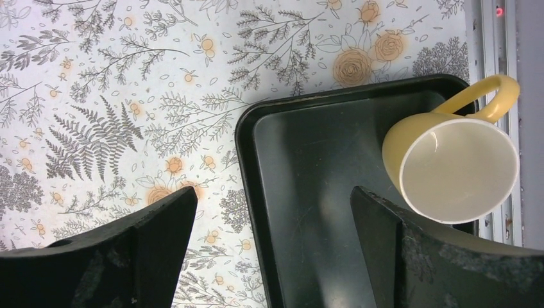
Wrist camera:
Prompt: Swiping the yellow mug away from the gripper: left or right, from the camera's view?
Response: right

Prompt: Scanning sideways across the image, starting from which edge, left or right, would the yellow mug turn up sooner?
Response: right

